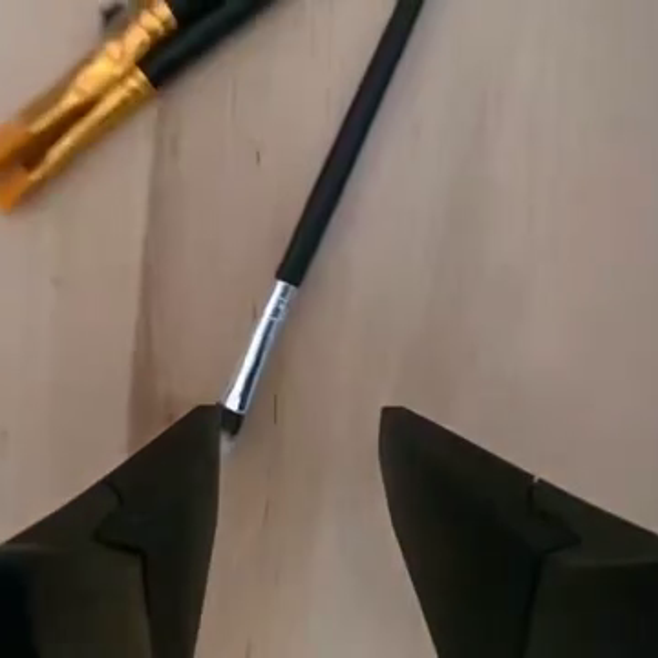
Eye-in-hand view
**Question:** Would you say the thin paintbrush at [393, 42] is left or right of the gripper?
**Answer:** right

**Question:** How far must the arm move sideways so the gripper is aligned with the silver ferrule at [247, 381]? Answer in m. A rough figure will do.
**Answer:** 0.01 m to the left

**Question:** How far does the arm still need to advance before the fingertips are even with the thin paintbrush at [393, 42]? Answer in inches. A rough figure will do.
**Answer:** 2 in

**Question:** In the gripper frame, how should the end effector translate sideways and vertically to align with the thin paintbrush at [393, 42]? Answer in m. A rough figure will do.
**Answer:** 0.02 m to the right, 0.07 m up

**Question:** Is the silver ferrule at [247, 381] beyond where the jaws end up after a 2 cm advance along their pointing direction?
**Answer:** yes

